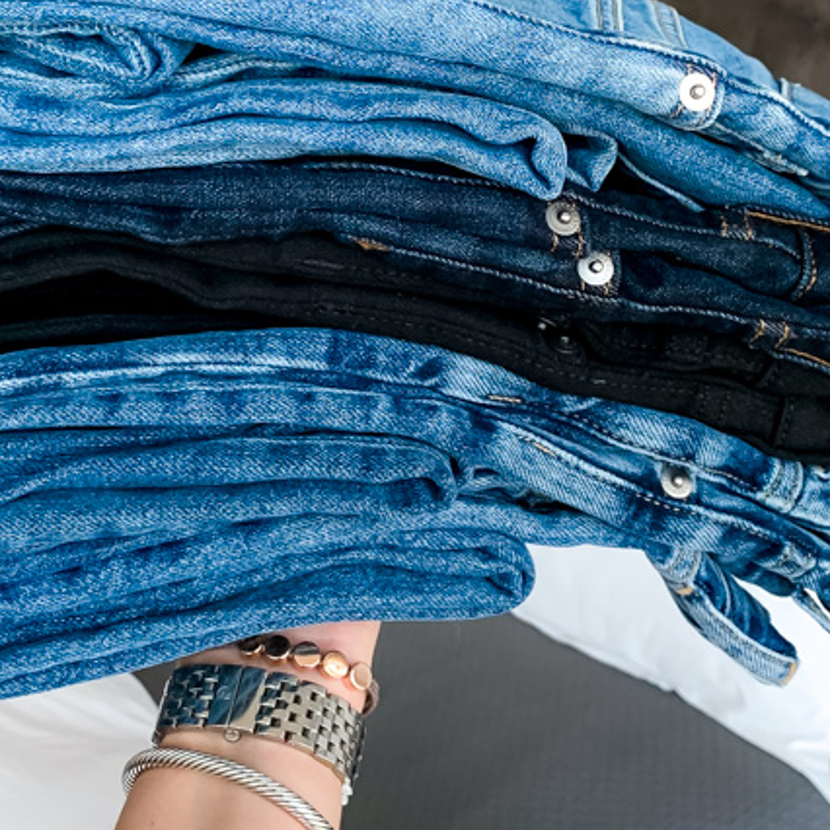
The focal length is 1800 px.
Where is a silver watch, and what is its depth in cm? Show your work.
Pixel: (265, 712)
Endpoints: (166, 686), (363, 737)
Span in pixels = sqrt((363 - 166)^2 + (737 - 686)^2) = 203 px
True span: about 6.0 cm
Depth = focal length * true span / span in pixels = 1800 * 6.0 / 203 = 53.2 cm
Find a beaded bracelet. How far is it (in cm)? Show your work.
Pixel: (316, 659)
Endpoints: (240, 640), (378, 688)
Span in pixels = sqrt((378 - 240)^2 + (688 - 640)^2) = 146 px
True span: about 4.5 cm
Depth = focal length * true span / span in pixels = 1800 * 4.5 / 146 = 55.5 cm
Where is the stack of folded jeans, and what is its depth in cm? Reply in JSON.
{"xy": [343, 281], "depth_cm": 50.1}
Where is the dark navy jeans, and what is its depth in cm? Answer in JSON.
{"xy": [451, 250], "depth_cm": 49.3}
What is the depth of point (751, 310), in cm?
50.4
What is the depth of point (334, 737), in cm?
53.2
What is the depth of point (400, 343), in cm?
50.8
